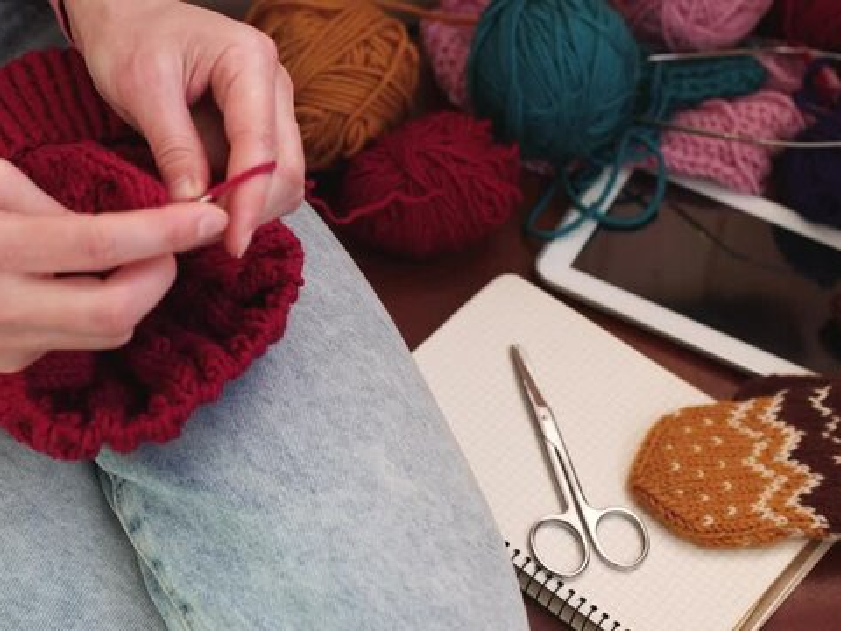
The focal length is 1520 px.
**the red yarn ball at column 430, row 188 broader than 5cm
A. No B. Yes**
B. Yes

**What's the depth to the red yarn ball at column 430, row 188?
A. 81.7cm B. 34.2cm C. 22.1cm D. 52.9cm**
A. 81.7cm

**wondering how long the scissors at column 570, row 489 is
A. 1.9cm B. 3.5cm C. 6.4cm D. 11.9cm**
D. 11.9cm

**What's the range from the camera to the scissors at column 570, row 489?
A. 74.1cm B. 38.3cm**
A. 74.1cm

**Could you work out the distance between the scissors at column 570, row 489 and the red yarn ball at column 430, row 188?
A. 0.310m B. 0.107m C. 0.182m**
C. 0.182m

